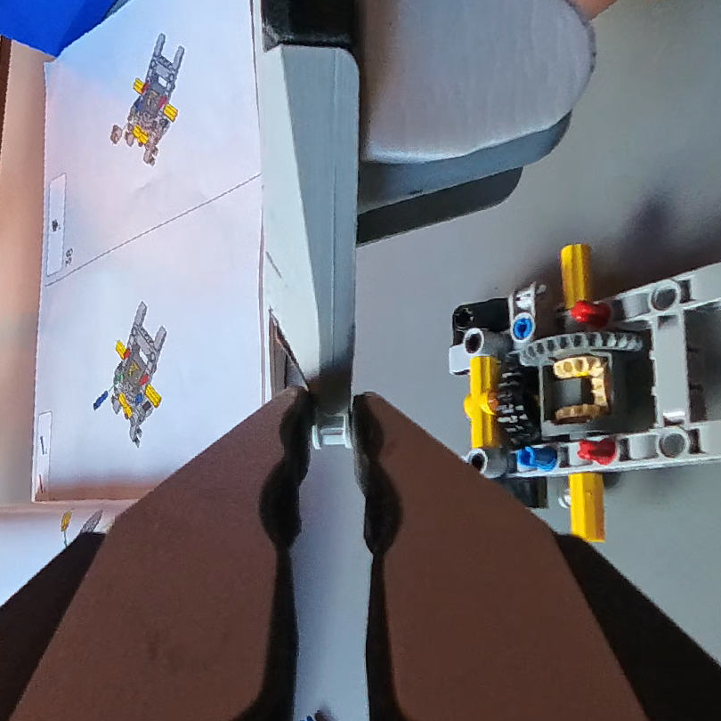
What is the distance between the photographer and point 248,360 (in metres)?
0.277

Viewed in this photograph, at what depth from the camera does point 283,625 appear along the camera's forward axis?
0.078 metres

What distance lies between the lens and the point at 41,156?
447 millimetres

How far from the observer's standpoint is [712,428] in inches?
5.78

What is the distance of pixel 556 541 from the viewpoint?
0.092m

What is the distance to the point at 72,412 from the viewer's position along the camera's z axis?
14.21 inches

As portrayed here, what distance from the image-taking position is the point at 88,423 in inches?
13.68

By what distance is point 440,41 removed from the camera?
135mm

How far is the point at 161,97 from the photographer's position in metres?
0.357
